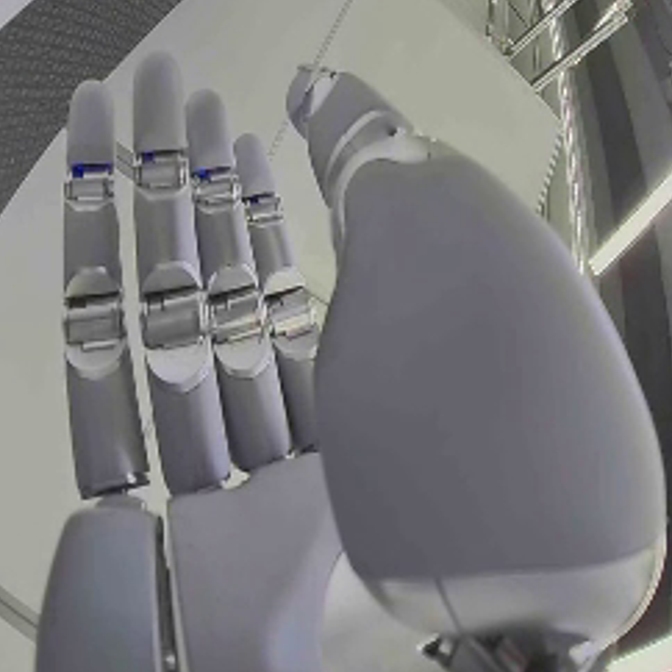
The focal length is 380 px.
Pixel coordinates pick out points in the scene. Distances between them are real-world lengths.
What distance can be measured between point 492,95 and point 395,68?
0.409 m

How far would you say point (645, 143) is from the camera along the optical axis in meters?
2.028

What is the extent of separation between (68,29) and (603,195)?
3.185 m

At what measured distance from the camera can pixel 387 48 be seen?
1.156 metres

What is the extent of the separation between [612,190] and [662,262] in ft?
2.023

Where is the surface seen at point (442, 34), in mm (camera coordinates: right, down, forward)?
(397, -881, 1165)

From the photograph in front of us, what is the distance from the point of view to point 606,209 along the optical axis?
2.332m

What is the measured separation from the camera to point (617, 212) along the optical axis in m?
2.246

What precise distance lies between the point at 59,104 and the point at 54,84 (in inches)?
1.21

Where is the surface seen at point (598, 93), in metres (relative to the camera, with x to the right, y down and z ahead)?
(2.234, -1.537, 2.403)

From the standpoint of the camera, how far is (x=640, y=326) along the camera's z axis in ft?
6.899

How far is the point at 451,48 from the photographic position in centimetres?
118.2

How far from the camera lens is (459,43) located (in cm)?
117.7

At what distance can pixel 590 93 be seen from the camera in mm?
2472

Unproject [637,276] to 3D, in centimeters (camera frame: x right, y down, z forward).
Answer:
(212.4, -22.9, 214.8)

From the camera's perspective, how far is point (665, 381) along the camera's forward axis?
1891 mm
